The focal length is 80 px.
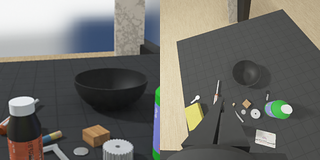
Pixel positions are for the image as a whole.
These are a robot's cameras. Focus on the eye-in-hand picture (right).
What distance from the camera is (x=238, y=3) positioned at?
4.885ft

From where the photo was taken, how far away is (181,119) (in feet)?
3.721

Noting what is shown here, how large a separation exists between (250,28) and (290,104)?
561 millimetres

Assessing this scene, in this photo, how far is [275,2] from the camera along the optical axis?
209.8 centimetres

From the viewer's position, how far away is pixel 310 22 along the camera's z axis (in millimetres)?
1880

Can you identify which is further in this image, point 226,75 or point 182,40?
point 182,40

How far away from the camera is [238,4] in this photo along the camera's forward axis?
59.28 inches

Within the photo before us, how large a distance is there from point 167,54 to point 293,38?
2042 mm

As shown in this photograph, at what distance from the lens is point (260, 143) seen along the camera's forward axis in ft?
1.243

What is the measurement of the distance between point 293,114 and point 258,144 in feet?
0.713

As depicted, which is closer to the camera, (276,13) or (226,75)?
(226,75)

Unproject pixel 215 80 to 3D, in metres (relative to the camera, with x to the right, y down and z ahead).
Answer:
(-0.147, 0.004, 0.470)

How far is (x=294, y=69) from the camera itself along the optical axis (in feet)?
1.683

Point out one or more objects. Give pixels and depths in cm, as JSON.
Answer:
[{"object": "bottle", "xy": [278, 109], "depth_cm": 32.2}, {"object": "block", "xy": [246, 103], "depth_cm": 41.7}, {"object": "bowl", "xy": [246, 73], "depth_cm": 48.9}, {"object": "coin", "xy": [243, 111], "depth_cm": 41.8}, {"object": "sponge", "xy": [193, 115], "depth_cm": 36.8}, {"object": "hex key", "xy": [239, 117], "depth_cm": 40.3}]

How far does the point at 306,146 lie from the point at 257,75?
367 millimetres

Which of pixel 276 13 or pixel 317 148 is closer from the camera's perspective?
pixel 317 148

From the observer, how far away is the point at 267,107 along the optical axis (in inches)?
15.44

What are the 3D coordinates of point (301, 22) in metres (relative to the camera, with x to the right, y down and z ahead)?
(1.256, -1.193, 1.872)
